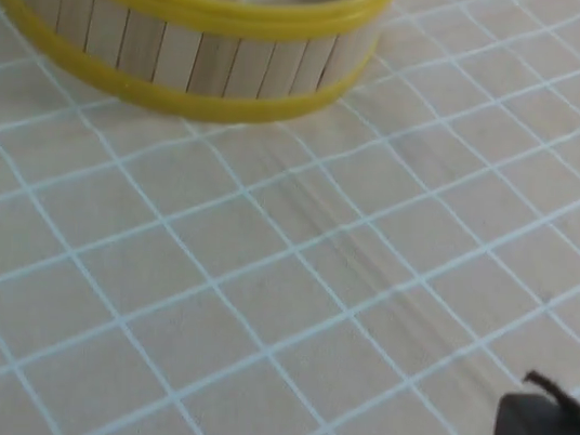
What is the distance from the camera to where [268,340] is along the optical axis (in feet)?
1.373

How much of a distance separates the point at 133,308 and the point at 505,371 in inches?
6.79

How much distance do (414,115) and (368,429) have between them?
0.751ft

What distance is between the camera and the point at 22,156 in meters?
0.443

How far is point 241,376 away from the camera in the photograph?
40.0 centimetres

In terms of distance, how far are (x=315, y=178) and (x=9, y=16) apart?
7.20 inches

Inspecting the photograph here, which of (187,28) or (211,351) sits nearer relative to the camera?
(211,351)

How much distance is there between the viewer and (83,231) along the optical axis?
0.425 meters

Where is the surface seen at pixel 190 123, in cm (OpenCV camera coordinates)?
(-5.1, -4.8, 50.1)

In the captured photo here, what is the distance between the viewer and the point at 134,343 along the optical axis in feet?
1.289

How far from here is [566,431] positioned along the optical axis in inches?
4.23

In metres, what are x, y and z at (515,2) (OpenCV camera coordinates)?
(0.159, -0.153, 0.719)

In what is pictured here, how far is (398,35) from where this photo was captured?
0.633 metres

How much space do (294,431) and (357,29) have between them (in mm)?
222

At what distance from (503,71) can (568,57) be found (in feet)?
0.224

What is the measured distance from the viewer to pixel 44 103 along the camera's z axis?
47.4 centimetres

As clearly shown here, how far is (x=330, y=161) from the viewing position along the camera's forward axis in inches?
20.38

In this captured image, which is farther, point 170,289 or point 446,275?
point 446,275

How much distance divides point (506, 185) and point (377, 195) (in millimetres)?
87

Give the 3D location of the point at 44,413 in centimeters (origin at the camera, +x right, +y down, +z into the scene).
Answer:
(-9.1, 7.3, 35.6)
